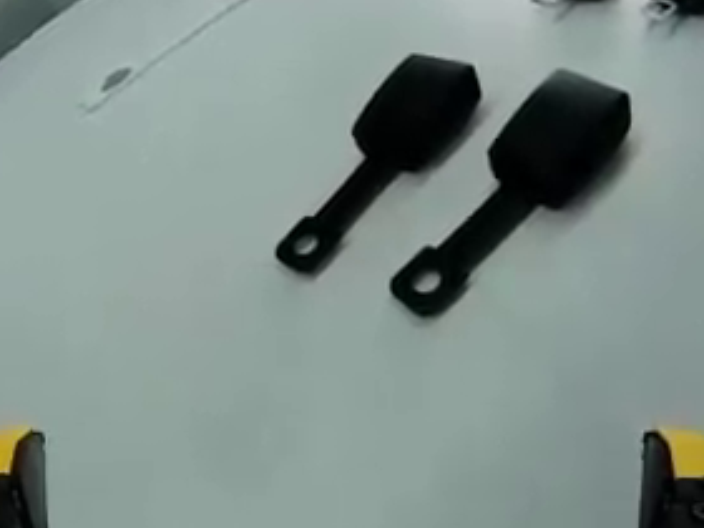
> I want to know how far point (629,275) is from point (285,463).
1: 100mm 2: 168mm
2: 168mm
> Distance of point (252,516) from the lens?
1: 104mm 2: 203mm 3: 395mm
2: 203mm
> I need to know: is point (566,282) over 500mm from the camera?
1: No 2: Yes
1: No
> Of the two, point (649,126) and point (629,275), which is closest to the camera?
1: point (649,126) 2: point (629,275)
2: point (629,275)
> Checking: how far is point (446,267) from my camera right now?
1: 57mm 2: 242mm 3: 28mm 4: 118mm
2: 242mm
